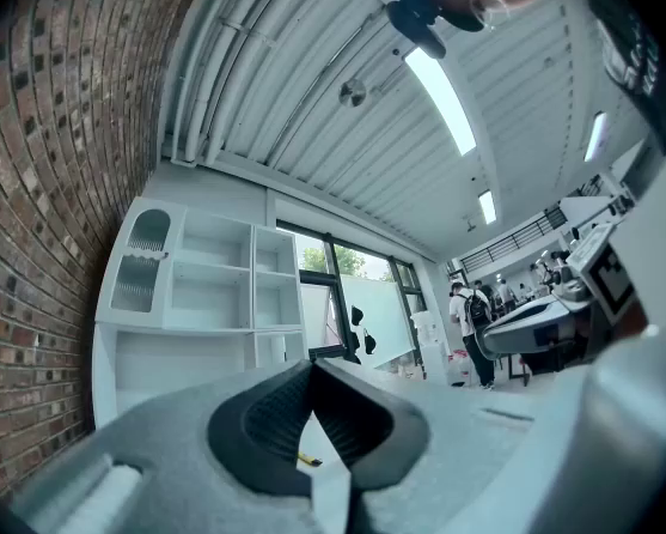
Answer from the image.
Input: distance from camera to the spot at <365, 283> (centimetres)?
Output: 272.6 centimetres.
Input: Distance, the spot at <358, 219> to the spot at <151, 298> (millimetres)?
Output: 2429 millimetres.
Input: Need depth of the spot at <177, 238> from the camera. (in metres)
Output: 0.679 metres.
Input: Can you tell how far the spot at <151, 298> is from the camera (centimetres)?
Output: 51.9 centimetres.
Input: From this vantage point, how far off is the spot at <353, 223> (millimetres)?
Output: 2561 millimetres.
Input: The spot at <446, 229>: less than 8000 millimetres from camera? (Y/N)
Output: Y.
